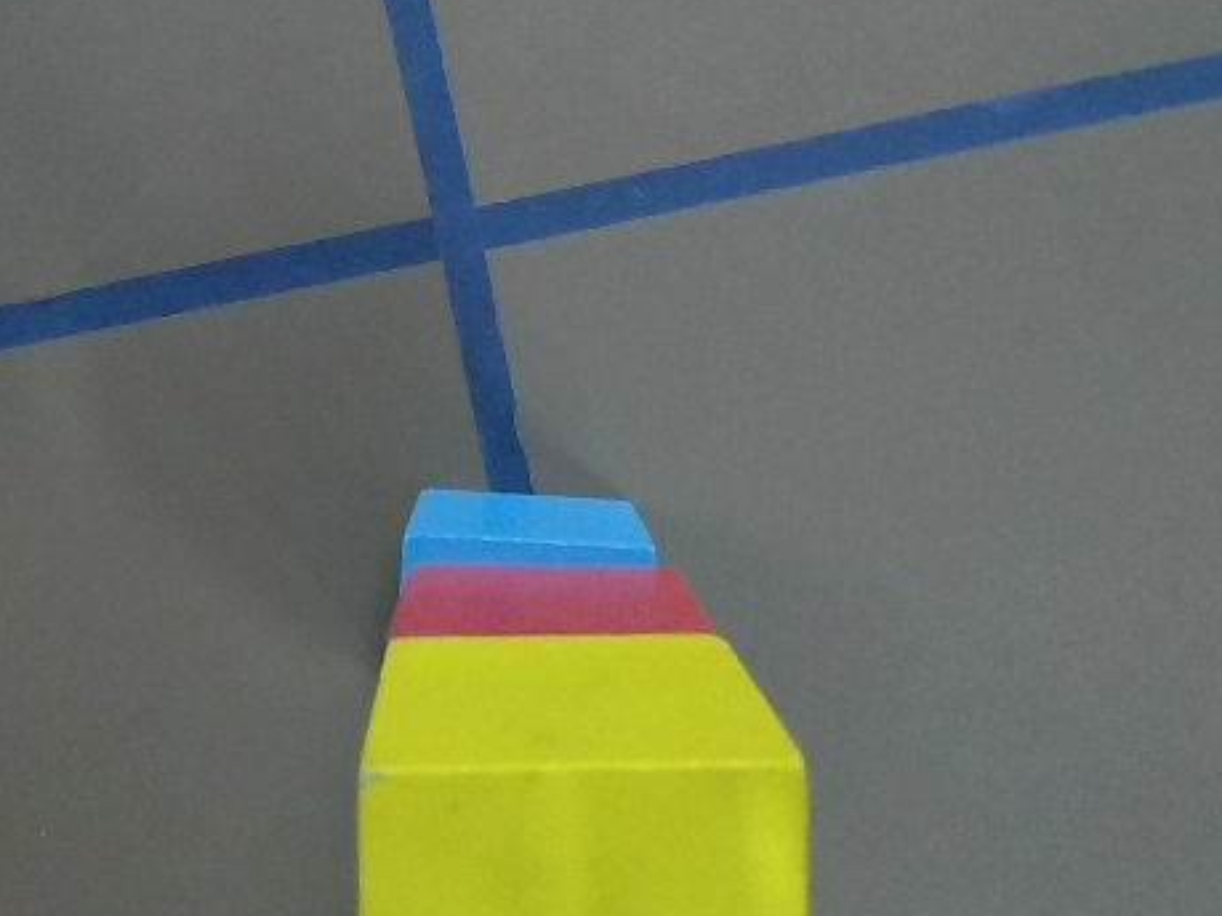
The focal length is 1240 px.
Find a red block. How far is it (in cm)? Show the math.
Location: (445, 597)
Endpoints: (397, 602), (692, 597)
Size in pixels = √((692 - 397)² + (602 - 597)²) = 295 px
Actual size ≈ 4.8 cm
Distance = focal length × actual size / size in pixels = 1240 × 4.8 / 295 = 20.2 cm
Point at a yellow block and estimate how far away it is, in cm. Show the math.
Location: (571, 789)
Endpoints: (360, 788), (805, 788)
Size in pixels = 805 - 360 = 445 px
Actual size ≈ 4.9 cm
Distance = focal length × actual size / size in pixels = 1240 × 4.9 / 445 = 13.7 cm
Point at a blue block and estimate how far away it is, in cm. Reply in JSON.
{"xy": [547, 536], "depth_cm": 23.4}
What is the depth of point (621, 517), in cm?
25.7
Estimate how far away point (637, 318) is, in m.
0.281
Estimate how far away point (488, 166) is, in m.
0.280
